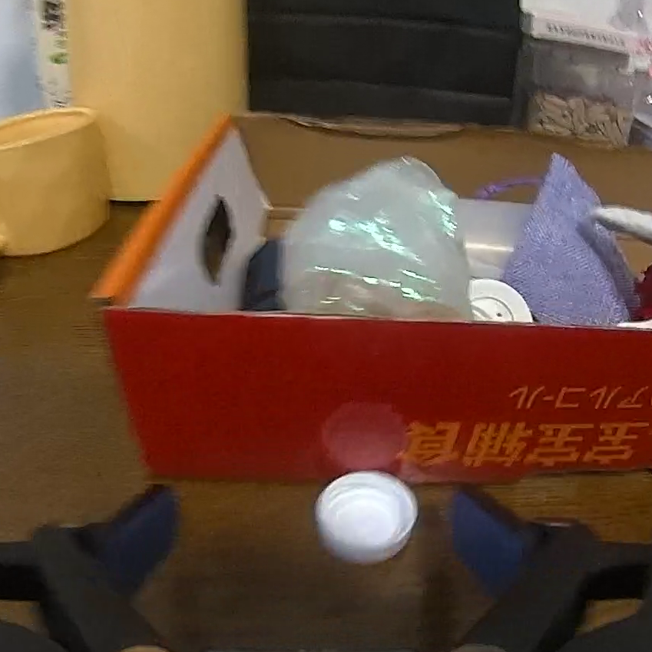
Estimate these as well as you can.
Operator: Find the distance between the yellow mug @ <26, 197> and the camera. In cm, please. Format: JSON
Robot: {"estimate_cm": 31.3}
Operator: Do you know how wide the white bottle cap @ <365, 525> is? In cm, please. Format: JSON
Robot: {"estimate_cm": 3.2}
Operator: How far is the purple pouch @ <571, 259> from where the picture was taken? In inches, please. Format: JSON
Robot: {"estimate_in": 9.7}
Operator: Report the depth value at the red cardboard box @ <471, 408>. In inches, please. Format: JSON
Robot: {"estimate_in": 6.5}
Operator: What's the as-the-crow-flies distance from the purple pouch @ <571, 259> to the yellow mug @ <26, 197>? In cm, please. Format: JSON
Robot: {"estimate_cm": 30.8}
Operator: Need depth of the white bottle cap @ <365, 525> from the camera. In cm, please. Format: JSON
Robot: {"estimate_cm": 16.7}
